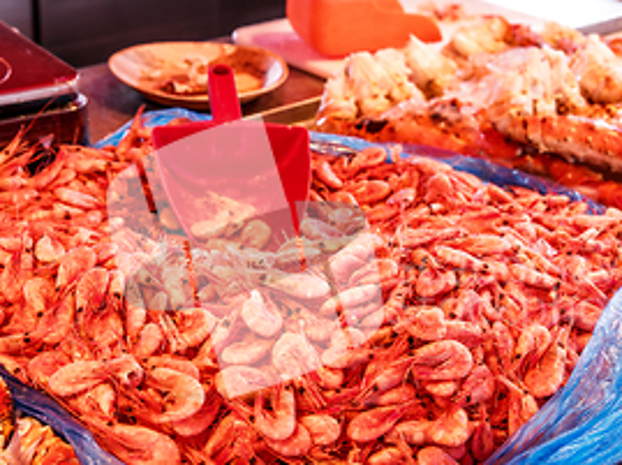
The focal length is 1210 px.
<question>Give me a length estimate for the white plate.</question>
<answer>0.21 metres</answer>
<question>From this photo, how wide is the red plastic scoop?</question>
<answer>0.15 metres</answer>
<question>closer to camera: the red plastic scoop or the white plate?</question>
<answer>the red plastic scoop</answer>
